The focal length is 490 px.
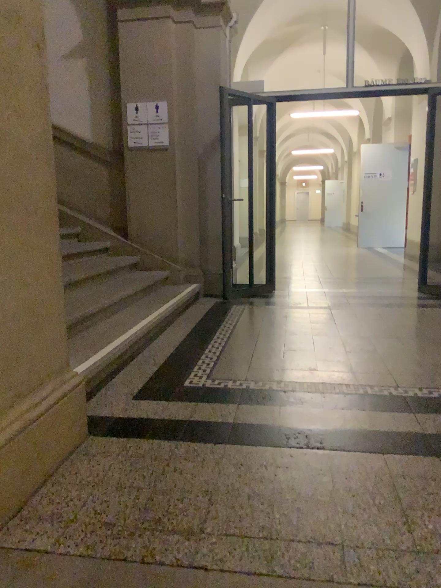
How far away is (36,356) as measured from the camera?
66.7 inches

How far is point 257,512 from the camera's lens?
1491 mm

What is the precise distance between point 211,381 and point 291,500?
1.15 metres

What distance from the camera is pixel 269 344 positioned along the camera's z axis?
3344 mm

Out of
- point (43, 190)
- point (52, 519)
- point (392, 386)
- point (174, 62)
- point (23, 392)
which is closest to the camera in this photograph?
point (52, 519)

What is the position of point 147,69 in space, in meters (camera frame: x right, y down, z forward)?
(-0.73, -2.19, 4.88)

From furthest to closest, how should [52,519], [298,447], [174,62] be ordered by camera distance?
[174,62] → [298,447] → [52,519]

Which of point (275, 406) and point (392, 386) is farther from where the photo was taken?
point (392, 386)

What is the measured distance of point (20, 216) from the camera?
1604 mm

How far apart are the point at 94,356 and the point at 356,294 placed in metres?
3.06

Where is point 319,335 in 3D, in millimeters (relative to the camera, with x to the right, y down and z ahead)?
(725, 347, 3539)

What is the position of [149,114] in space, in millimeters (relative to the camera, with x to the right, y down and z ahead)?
(-718, -1765, 4977)

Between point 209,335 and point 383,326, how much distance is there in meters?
1.33

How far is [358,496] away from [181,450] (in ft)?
2.24

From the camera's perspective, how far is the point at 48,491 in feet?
5.29

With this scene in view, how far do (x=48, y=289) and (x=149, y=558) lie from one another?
0.97 meters

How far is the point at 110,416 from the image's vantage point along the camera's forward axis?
217 cm

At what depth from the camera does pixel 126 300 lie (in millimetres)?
3988

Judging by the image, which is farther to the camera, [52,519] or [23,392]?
[23,392]

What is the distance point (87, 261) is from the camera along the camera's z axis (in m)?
4.34

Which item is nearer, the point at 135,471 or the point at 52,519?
the point at 52,519

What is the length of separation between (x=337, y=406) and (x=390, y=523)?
2.83 ft

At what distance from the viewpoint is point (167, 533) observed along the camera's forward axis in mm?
1405
